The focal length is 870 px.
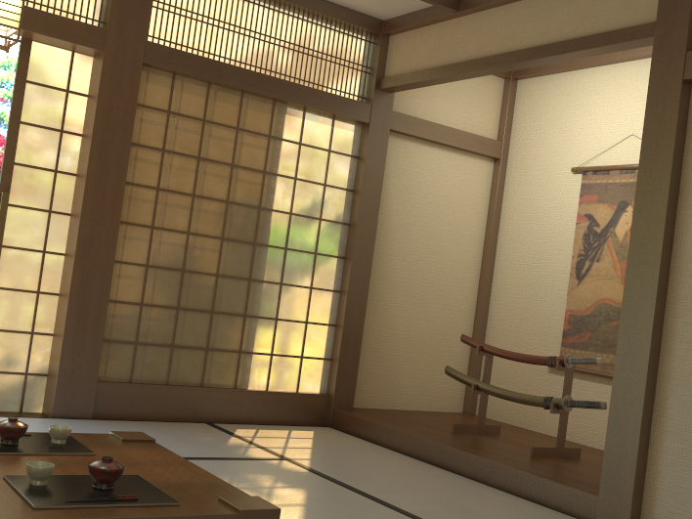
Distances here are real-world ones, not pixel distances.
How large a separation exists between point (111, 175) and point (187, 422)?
1.66m

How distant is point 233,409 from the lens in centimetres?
584

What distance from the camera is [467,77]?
5.76 metres

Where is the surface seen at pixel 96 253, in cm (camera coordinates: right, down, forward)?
(-152, -4, 518)

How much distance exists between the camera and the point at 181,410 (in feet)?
18.4

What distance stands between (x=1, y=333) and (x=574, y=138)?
4324mm

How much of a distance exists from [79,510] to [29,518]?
149mm

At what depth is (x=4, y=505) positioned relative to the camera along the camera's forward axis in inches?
82.1

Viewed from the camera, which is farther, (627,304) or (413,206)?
(413,206)

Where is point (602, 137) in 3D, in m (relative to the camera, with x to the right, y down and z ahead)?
(1.87, -0.89, 6.46)

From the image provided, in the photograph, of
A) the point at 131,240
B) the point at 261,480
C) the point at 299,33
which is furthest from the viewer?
the point at 299,33

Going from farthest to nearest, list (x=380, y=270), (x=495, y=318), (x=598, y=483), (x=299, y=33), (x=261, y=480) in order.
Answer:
1. (x=495, y=318)
2. (x=380, y=270)
3. (x=299, y=33)
4. (x=598, y=483)
5. (x=261, y=480)

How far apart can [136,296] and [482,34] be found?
9.12 feet

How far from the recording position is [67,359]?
5112 mm

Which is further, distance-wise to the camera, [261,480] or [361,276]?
[361,276]

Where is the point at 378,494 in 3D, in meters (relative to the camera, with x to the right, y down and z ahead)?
(0.16, 1.17, 4.34)

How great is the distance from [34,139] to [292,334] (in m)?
2.21

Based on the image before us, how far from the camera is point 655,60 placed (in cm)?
447

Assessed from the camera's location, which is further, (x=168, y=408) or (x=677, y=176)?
(x=168, y=408)

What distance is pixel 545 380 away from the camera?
6590 mm

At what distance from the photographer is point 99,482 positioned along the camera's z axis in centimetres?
234

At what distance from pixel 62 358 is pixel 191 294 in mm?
959

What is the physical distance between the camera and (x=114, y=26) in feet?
17.0
